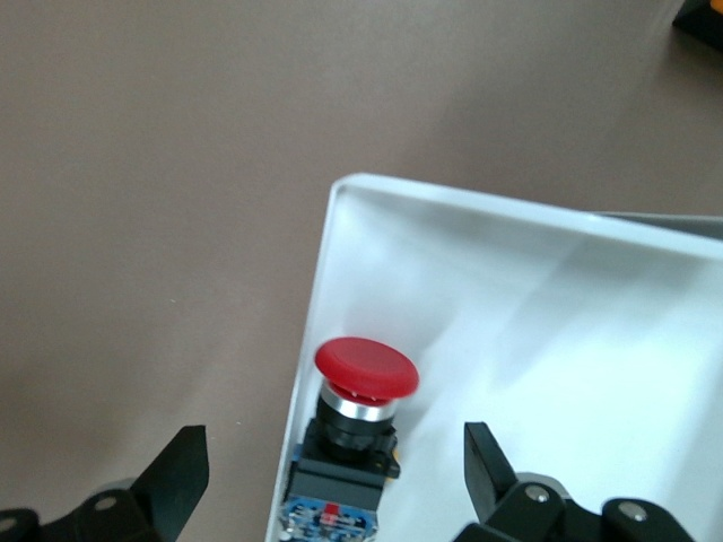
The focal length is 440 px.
1. From where this photo was taken, how far away is pixel (403, 96) (inches)? Roughly is fine.
~12 inches
2. Any idea how far the button seen at (366, 373) is from pixel (55, 270) (inches)? Roughly is fine.
~11 inches
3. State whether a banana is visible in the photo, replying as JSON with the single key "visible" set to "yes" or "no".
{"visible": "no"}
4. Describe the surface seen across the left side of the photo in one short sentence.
It is a plain, smooth, brownish-grey surface.
5. Depth estimate for the button seen at (366, 373), please. Give it in inches. Roughly is fine.
~6 inches
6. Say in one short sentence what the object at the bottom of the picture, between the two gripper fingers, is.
It is a push button with a red mushroom-shaped cap and a black body.
7. From pixel (310, 219), how far is the point seen at (542, 340) (inches)? Roughly is fine.
~8 inches
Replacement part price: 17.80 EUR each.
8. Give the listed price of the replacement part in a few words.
17.80 EUR each
